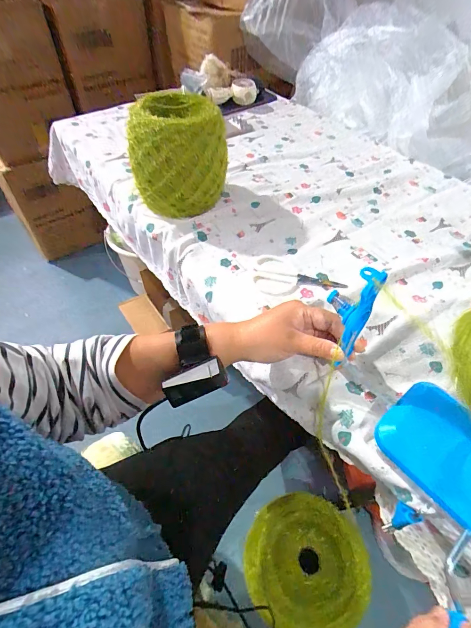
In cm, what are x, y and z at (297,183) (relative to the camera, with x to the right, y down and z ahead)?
(12.6, -26.3, 68.8)

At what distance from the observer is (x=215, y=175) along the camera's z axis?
1.887 ft

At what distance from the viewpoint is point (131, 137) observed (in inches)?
21.65

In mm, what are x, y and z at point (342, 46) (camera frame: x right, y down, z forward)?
(279, -700, 891)

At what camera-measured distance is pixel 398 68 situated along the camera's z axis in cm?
85.8

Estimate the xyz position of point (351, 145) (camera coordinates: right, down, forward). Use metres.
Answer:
(0.279, -0.405, 0.818)

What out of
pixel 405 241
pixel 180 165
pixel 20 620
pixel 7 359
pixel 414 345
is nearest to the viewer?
pixel 20 620

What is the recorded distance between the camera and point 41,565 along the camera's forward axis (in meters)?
0.208

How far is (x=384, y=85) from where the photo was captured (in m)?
0.865

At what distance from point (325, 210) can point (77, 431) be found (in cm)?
54.2

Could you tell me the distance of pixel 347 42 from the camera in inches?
35.17

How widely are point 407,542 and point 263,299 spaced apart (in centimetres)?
35.1

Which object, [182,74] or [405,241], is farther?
[182,74]

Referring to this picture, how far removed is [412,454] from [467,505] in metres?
0.054

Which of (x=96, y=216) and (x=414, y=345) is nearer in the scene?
(x=414, y=345)

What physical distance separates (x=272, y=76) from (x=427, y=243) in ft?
3.371

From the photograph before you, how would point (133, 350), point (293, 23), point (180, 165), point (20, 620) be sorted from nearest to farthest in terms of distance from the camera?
1. point (20, 620)
2. point (133, 350)
3. point (180, 165)
4. point (293, 23)

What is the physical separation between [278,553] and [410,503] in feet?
1.991

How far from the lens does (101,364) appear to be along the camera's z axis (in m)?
0.374

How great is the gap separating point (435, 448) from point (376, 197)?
51.6cm

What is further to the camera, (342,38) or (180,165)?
(342,38)

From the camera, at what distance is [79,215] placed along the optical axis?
1748 millimetres

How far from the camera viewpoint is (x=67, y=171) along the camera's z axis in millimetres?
992
